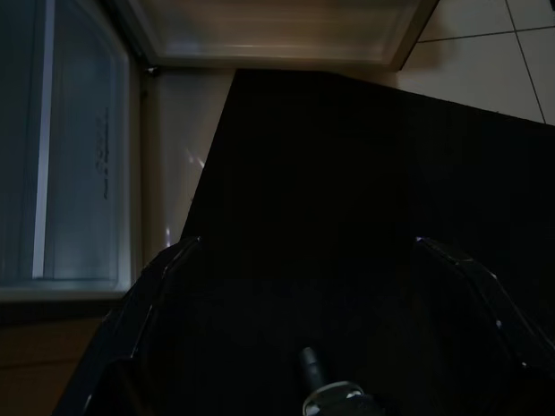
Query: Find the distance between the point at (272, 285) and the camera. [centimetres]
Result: 68.6
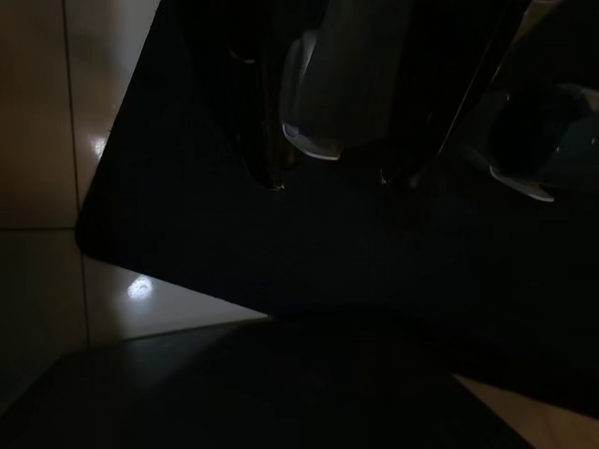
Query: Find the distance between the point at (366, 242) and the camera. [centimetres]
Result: 67.8
